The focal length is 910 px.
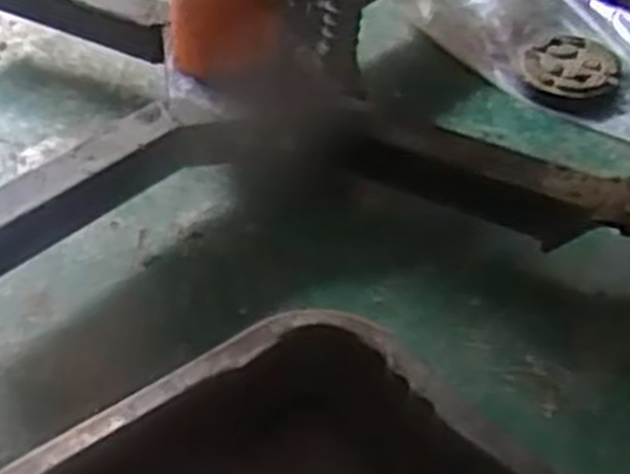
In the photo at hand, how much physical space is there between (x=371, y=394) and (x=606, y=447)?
0.199 meters

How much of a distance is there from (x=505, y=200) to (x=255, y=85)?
0.881 feet

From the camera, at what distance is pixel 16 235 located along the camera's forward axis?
28.99 inches

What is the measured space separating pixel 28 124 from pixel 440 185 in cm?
45.6

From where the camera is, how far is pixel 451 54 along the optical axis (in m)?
1.099

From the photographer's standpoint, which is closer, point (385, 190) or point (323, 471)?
point (323, 471)

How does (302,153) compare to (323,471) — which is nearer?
(323,471)

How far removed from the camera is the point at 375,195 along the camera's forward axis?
2.860 feet

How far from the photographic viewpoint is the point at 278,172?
882 mm

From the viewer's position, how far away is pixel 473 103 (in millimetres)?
1047

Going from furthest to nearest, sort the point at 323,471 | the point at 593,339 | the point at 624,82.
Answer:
the point at 624,82
the point at 593,339
the point at 323,471

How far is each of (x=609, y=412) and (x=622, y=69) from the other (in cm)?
47.4

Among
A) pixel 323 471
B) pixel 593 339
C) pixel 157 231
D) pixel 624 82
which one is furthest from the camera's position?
pixel 624 82

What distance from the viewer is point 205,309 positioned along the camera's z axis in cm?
82.4

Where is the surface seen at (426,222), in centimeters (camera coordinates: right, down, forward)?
(10.2, -1.2, 86.2)

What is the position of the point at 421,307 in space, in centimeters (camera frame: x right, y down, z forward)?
(9.4, 6.3, 81.6)

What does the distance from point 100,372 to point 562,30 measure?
2.239ft

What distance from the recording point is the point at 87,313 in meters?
0.808

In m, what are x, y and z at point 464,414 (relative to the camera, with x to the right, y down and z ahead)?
(0.101, 0.120, 0.622)

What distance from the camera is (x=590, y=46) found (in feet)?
3.520

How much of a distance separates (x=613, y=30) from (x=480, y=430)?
638 mm

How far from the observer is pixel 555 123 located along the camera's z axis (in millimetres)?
1017

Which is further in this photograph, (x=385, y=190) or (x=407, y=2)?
(x=407, y=2)
